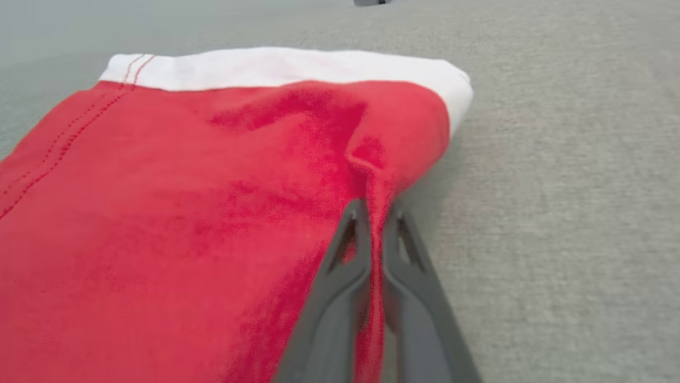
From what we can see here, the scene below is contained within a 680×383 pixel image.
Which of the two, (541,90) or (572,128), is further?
(541,90)

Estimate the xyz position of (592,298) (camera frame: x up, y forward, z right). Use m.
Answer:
(-0.032, 0.114, 0.075)

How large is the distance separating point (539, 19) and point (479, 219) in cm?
16.1

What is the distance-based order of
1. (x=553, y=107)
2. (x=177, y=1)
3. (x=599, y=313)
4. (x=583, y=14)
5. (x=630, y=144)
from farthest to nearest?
(x=177, y=1), (x=583, y=14), (x=553, y=107), (x=630, y=144), (x=599, y=313)

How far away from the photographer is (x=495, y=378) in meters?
0.11

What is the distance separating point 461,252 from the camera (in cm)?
13.4

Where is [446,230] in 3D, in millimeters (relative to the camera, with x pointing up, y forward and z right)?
(-14, 141, 38)

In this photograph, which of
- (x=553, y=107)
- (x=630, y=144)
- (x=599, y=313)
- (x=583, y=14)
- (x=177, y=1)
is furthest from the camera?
(x=177, y=1)

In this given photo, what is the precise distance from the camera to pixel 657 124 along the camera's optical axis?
0.15 metres

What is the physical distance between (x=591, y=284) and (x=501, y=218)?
3.5 cm

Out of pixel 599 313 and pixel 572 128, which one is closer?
pixel 599 313

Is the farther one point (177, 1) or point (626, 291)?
point (177, 1)

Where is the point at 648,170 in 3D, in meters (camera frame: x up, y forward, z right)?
(0.008, 0.138, 0.114)

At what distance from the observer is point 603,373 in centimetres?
10.1

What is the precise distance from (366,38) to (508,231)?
171 mm

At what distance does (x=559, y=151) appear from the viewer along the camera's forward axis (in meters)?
0.15

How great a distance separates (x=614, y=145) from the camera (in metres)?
0.15

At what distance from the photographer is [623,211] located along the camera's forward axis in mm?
130

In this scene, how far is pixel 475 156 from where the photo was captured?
0.532ft

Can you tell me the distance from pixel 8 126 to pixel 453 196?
0.30 meters

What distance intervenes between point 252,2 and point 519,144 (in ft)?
1.87

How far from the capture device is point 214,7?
2.091 feet

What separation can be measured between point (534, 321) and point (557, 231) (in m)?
0.04
